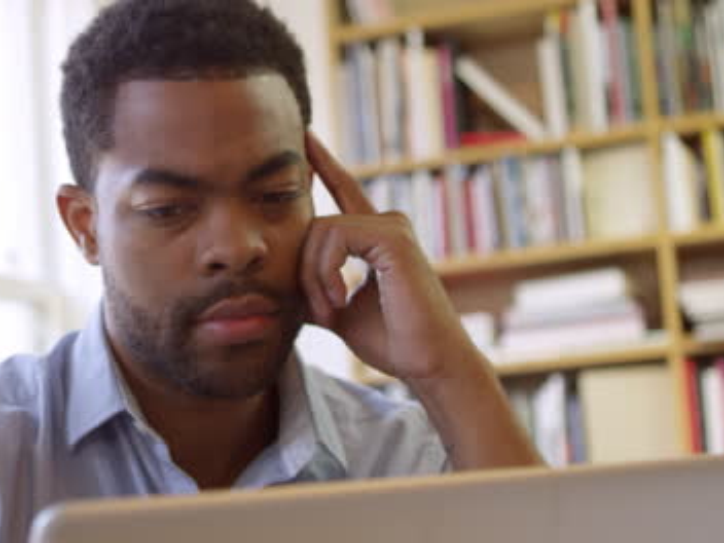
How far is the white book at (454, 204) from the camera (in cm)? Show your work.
Edge pixels: (454, 164), (459, 256)
Actual size: about 21.2 cm
Size in pixels = sqrt((459 - 454)^2 + (256 - 164)^2) = 92 px
Focal length: about 1170 px
Depth = focal length * actual size / size in pixels = 1170 * 21.2 / 92 = 269.6 cm
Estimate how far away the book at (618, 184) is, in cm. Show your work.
Edge pixels: (618, 146), (618, 237)
Actual size: about 20.5 cm
Size in pixels = 237 - 146 = 91 px
Depth = focal length * actual size / size in pixels = 1170 * 20.5 / 91 = 263.6 cm
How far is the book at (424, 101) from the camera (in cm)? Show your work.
Edge pixels: (417, 28), (427, 157)
Actual size: about 30.6 cm
Size in pixels = sqrt((427 - 417)^2 + (157 - 28)^2) = 129 px
Depth = focal length * actual size / size in pixels = 1170 * 30.6 / 129 = 277.5 cm
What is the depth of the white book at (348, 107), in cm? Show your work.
Edge pixels: (346, 61), (353, 165)
Actual size: about 25.1 cm
Size in pixels = sqrt((353 - 346)^2 + (165 - 61)^2) = 104 px
Depth = focal length * actual size / size in pixels = 1170 * 25.1 / 104 = 282.4 cm
